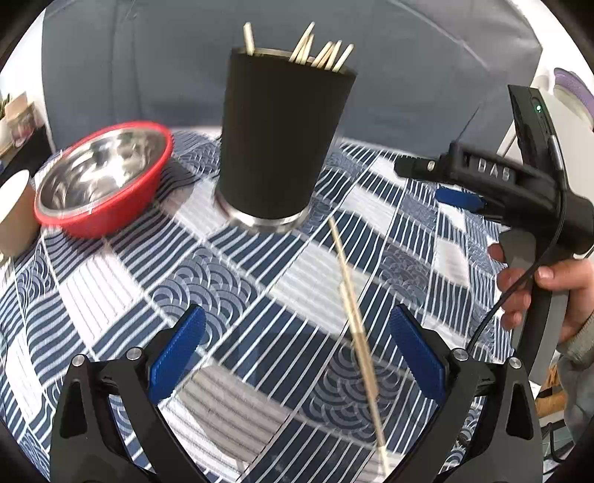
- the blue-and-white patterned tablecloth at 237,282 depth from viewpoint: 190 mm
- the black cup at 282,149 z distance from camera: 167 mm
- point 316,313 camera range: 189 mm
